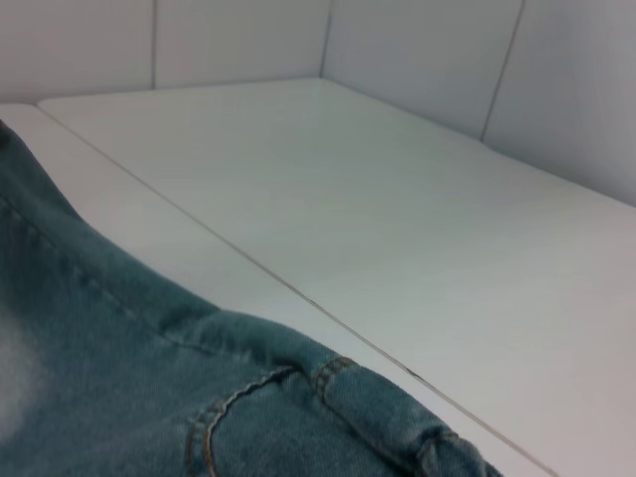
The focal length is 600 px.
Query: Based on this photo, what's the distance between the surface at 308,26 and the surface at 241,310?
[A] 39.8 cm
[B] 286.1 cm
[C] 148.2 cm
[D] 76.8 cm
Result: D
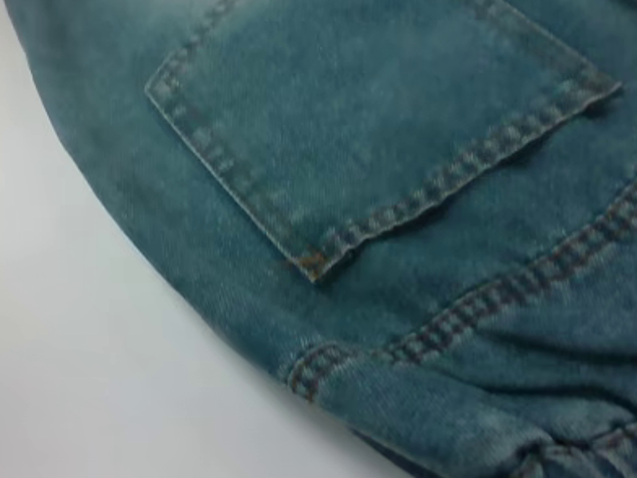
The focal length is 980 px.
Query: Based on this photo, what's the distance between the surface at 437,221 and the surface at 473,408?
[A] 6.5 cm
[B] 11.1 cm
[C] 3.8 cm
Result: A
